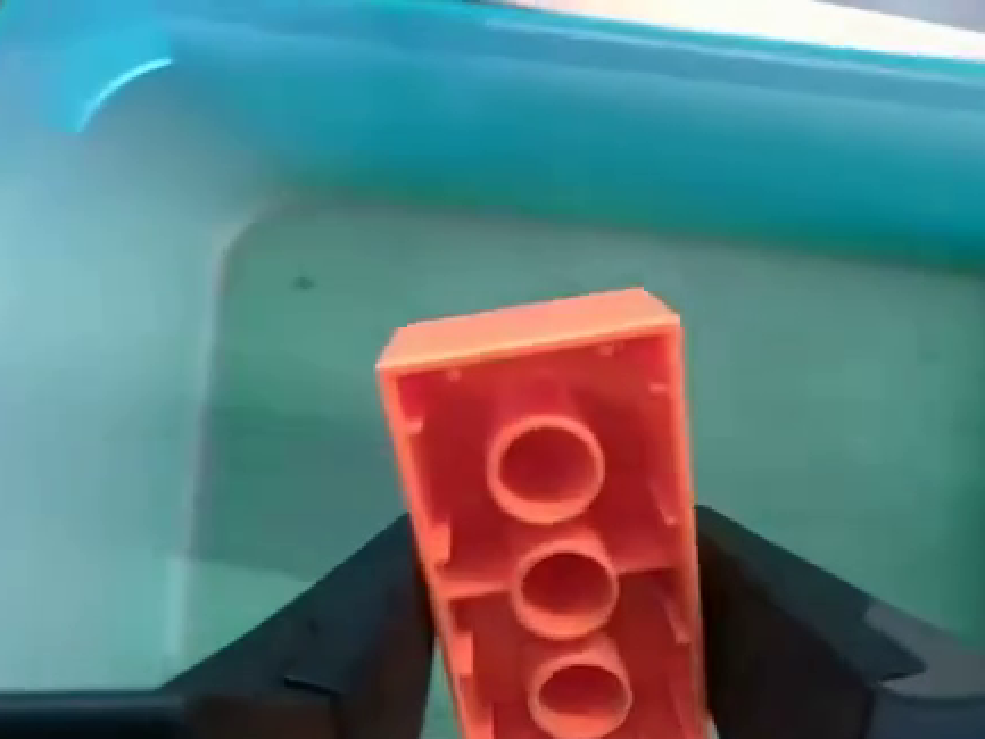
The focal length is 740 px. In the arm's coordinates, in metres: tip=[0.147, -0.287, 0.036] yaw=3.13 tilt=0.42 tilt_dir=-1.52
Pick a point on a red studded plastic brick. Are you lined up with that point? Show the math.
Red studded plastic brick: pixel (549, 546)
Going straight down, the gripper lands at: (566, 535)
Error right in the image ≈ -0.004 m
Error up in the image ≈ 0.002 m
Image right, in the arm's axes = (cos(yaw), sin(yaw)) = (cos(3.13), sin(3.13)) = (-1.000, 0.012)
Image up, in the arm's axes = (-sin(yaw), cos(yaw)) = (-0.012, -1.000)
Move = error right * image right + error up * image up = -0.004 * (-1.000, 0.012) + 0.002 * (-0.012, -1.000) = (0.004, -0.002) m
Target = tip + move = (0.147, -0.287) + (0.004, -0.002) = (0.151, -0.289) m
Length of the move = sqrt(0.004^2 + (-0.002)^2) = 0.004 m
Lined up (within 0.02 m)? 0.004 < 0.02, so yes
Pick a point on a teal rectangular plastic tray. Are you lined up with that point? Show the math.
Teal rectangular plastic tray: pixel (936, 230)
Going straight down, the gripper lands at: (566, 535)
Error right in the image ≈ 0.072 m
Error up in the image ≈ 0.055 m
Image right, in the arm's axes = (cos(yaw), sin(yaw)) = (cos(3.13), sin(3.13)) = (-1.000, 0.012)
Image up, in the arm's axes = (-sin(yaw), cos(yaw)) = (-0.012, -1.000)
Move = error right * image right + error up * image up = 0.072 * (-1.000, 0.012) + 0.055 * (-0.012, -1.000) = (-0.073, -0.054) m
Target = tip + move = (0.147, -0.287) + (-0.073, -0.054) = (0.074, -0.341) m
Length of the move = sqrt((-0.073)^2 + (-0.054)^2) = 0.091 m
Lined up (within 0.02 m)? 0.091 >= 0.02, so no
